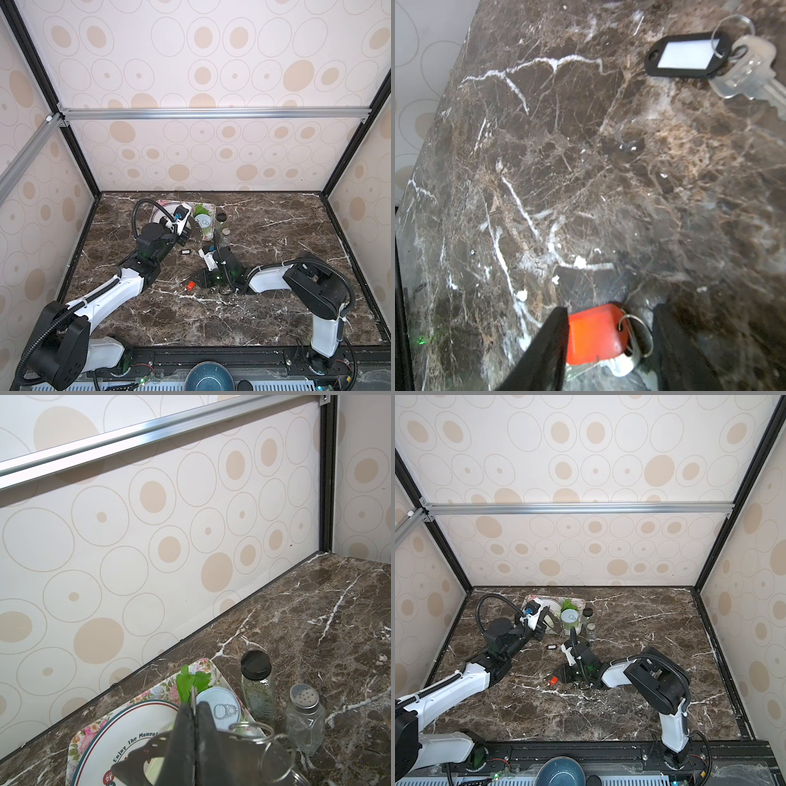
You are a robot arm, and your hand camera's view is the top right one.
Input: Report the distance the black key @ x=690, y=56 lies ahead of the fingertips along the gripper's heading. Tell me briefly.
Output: 6.7 centimeters from the fingertips.
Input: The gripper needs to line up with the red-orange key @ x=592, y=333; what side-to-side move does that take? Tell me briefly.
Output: It comes to 0.7 centimeters to the left.
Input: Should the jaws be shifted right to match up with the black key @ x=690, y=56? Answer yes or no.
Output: Yes.
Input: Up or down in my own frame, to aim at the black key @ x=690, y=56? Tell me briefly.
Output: Go up to aim at the black key @ x=690, y=56.
